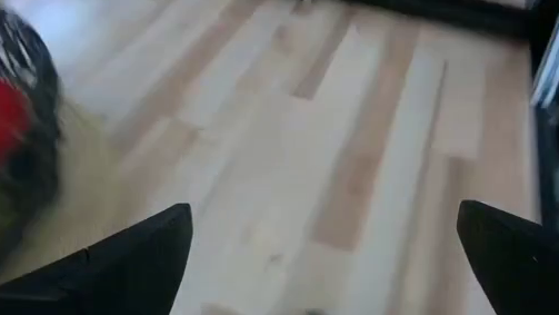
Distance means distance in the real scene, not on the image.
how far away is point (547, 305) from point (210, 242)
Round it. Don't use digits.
Twenty-five centimetres
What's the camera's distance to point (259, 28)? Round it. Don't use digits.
Forty-seven centimetres
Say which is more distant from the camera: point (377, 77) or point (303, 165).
Point (377, 77)
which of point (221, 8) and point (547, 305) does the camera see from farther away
Point (221, 8)
